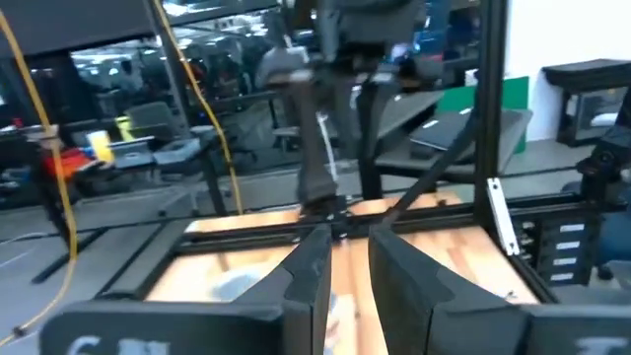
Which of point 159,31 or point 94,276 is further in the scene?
point 159,31

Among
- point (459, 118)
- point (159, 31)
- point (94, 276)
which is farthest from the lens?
point (159, 31)

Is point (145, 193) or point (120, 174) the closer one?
point (120, 174)

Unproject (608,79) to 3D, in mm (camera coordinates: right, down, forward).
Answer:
(2667, -932, 2906)

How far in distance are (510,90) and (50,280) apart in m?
4.367

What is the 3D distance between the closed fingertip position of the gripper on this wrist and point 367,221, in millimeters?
656

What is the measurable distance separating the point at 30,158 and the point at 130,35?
1.623 m

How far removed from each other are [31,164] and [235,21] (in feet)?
7.421

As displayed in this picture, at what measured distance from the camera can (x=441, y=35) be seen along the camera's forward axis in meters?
1.147

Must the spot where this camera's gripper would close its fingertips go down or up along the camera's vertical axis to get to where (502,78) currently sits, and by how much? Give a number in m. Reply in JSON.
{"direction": "up", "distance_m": 0.206}

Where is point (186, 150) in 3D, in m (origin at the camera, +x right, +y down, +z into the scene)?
(-0.859, -0.198, 2.076)

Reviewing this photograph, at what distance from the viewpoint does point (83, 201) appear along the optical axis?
3.983 meters

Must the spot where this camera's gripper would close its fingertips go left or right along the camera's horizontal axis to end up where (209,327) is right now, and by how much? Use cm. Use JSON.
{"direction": "left", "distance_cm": 2.2}

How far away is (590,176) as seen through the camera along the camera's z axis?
66.7 centimetres

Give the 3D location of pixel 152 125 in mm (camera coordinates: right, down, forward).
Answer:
(-1177, -389, 2247)

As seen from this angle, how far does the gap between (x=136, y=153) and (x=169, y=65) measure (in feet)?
5.439

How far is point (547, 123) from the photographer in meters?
3.347

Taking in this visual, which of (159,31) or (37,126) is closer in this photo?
(37,126)

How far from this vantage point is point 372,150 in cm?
34.5

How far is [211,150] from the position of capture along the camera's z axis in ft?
7.882

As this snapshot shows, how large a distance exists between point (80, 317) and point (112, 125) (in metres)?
2.820

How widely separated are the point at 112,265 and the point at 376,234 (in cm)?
305.7

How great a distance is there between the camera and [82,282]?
241.0cm

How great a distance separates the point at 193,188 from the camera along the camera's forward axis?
11.248 feet

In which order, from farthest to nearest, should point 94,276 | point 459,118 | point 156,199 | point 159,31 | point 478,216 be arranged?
point 156,199 → point 159,31 → point 94,276 → point 459,118 → point 478,216

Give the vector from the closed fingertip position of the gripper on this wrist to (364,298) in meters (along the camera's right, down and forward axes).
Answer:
(0.070, 0.188, 0.453)

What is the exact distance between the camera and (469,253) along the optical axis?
0.622m
